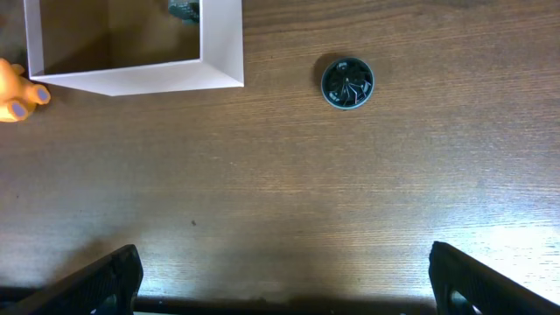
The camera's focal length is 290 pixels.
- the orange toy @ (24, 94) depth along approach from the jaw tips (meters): 0.291
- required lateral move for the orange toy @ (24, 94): left
